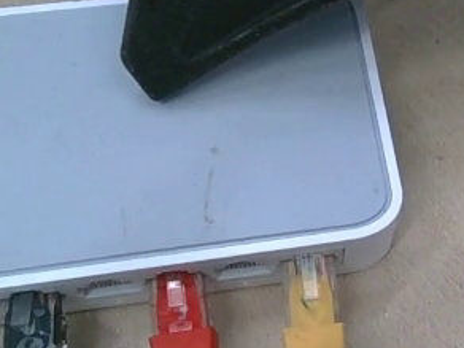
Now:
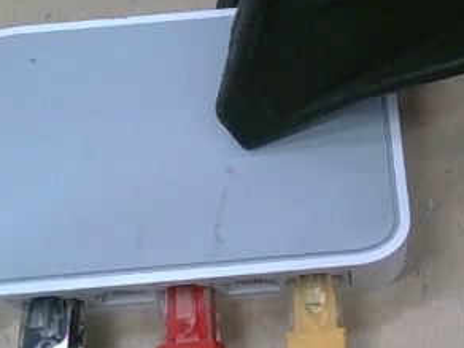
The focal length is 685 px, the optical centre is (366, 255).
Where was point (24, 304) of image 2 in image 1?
moved
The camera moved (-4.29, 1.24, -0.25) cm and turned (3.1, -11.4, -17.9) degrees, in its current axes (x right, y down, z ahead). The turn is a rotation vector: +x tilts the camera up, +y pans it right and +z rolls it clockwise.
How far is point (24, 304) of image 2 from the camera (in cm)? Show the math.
Match in image 1: it moved, so can't triangulate
Depth by eye ≈ 14.7 cm
